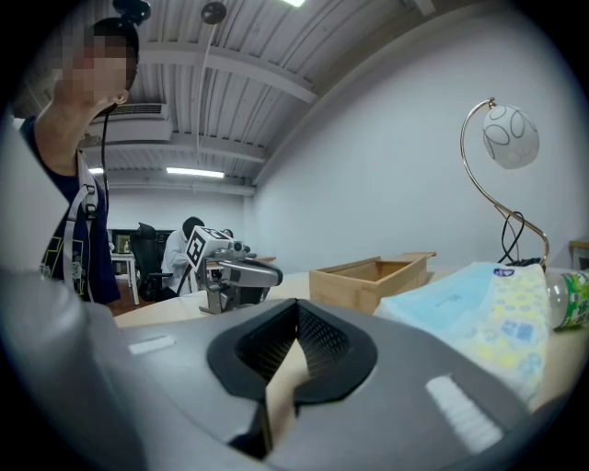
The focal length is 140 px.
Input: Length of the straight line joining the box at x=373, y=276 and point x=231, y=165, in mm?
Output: 4075 millimeters
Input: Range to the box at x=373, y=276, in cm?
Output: 41.2 centimeters
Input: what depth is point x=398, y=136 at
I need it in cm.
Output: 83.6 centimeters
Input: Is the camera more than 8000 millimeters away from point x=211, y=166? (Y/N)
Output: N
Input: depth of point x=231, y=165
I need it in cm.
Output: 335.3 centimeters
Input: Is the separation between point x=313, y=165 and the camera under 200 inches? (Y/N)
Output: Y
